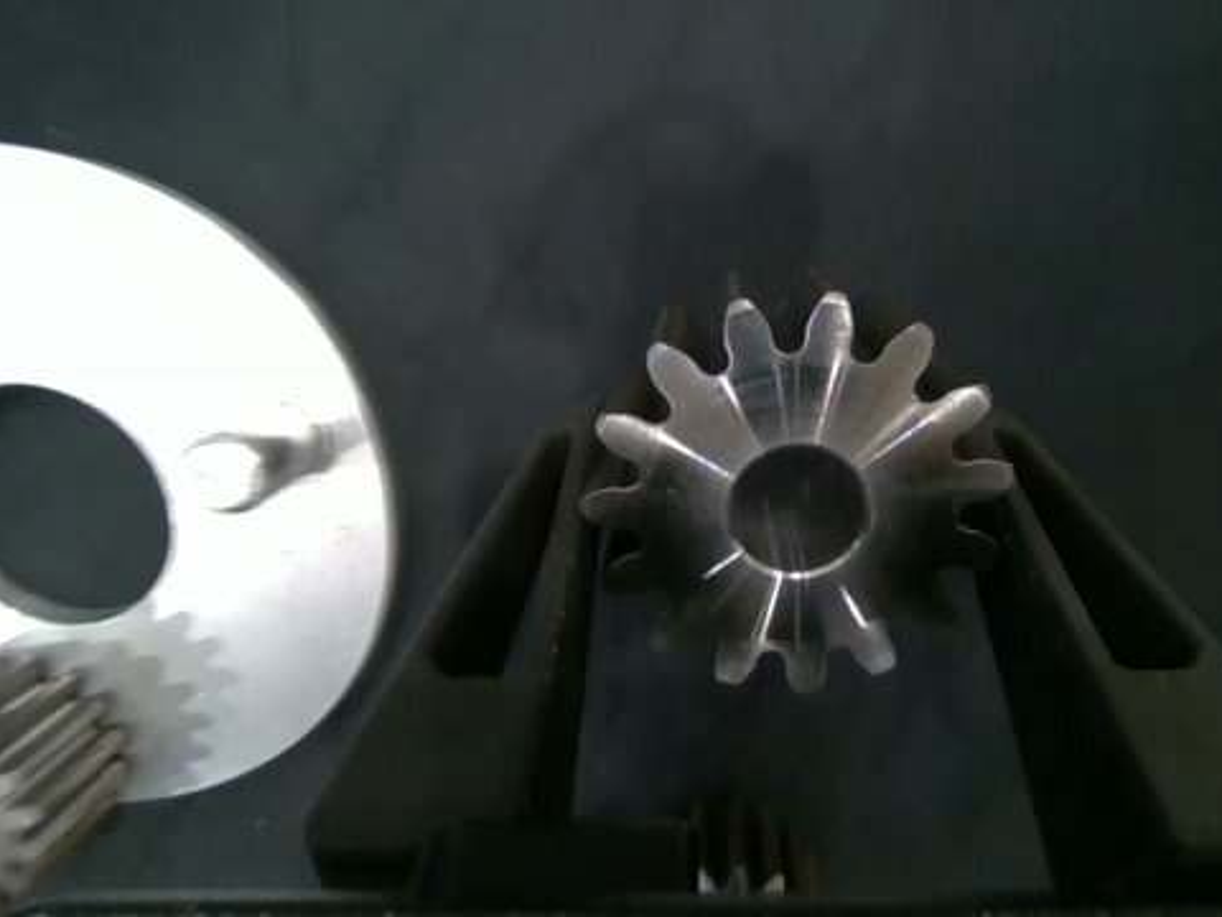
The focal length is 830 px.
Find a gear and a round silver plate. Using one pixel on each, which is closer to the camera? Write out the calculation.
Gear: pixel (793, 505), depth ≈ 9.4 cm
Round silver plate: pixel (80, 289), depth ≈ 15.4 cm
Depths: 9.4 < 15.4
Closer: gear
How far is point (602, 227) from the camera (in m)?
0.16
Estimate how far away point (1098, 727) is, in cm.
7.4
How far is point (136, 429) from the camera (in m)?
0.16
